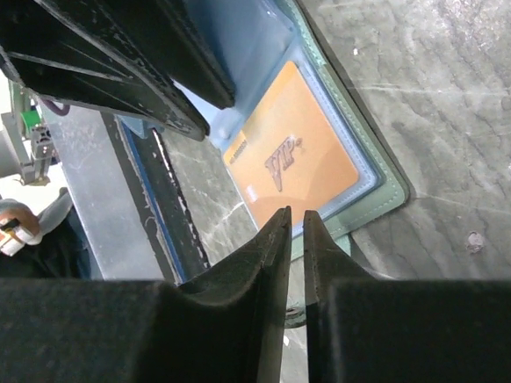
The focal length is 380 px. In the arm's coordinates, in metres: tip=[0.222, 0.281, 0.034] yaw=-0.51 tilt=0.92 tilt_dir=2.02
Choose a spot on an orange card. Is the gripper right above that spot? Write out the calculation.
Orange card: at (286, 159)
Spot straight below the gripper: (324, 205)
Offset right in the picture: about -0.023 m
Offset up in the picture: about 0.014 m
Picture right, in the arm's axes = (cos(yaw), sin(yaw)) = (cos(-0.51), sin(-0.51)) = (0.873, -0.488)
Picture up, in the arm's axes = (-sin(yaw), cos(yaw)) = (0.488, 0.873)
Move = offset right * picture right + offset up * picture up = -0.023 * (0.873, -0.488) + 0.014 * (0.488, 0.873) = (-0.013, 0.023) m
Goal = tip + move = (0.222, 0.281) + (-0.013, 0.023) = (0.209, 0.304) m
Distance to move = sqrt((-0.013)^2 + 0.023^2) = 0.026 m
Lined up (within 0.02 m)? 0.026 >= 0.02, so no
